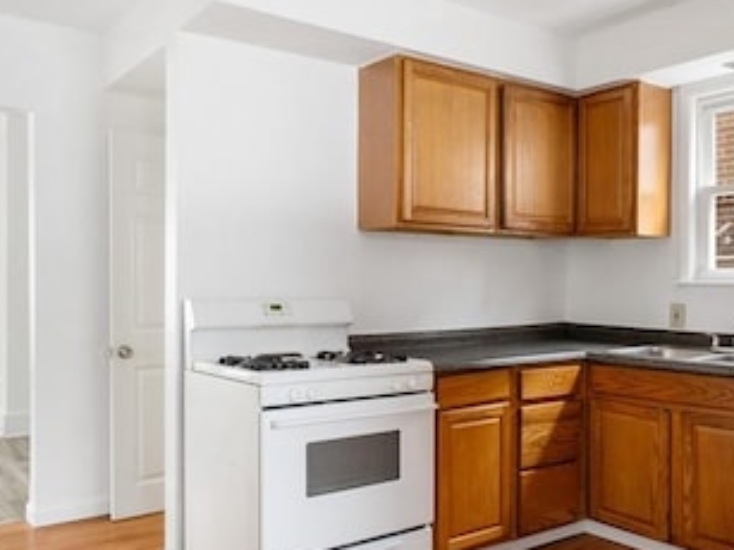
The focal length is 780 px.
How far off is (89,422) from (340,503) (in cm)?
188

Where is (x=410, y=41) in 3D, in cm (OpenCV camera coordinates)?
(19, -101, 353)

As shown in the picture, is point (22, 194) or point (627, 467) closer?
point (627, 467)

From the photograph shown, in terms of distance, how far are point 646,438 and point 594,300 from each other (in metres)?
1.19

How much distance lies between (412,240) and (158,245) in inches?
54.1

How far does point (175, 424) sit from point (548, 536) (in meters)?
1.80

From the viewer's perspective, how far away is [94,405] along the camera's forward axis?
4.07 m

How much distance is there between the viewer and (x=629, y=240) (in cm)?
426

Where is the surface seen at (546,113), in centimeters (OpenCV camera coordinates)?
(92, -82, 410)

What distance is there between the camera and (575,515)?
11.9 feet

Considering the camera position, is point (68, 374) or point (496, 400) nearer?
point (496, 400)

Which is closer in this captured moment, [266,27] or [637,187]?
[266,27]

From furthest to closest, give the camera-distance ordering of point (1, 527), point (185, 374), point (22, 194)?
point (22, 194)
point (1, 527)
point (185, 374)

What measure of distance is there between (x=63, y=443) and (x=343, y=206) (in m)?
1.90

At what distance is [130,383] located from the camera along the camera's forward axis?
161 inches

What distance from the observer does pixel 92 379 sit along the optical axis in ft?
13.4

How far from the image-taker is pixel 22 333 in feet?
20.9

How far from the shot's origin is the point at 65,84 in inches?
159

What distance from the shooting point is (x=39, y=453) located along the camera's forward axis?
391cm

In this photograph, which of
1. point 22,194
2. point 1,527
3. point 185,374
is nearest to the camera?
point 185,374

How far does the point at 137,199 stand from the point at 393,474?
214 cm

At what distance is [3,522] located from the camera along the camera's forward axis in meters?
3.95

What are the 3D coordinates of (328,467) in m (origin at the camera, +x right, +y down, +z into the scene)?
(-0.14, 0.70, 2.76)
